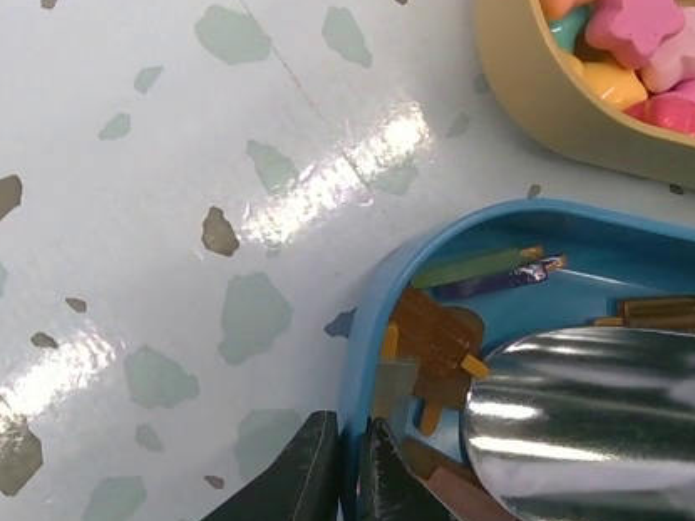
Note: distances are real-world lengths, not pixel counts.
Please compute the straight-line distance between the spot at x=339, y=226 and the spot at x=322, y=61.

43 mm

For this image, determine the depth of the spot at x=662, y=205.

188 mm

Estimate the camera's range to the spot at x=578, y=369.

168 mm

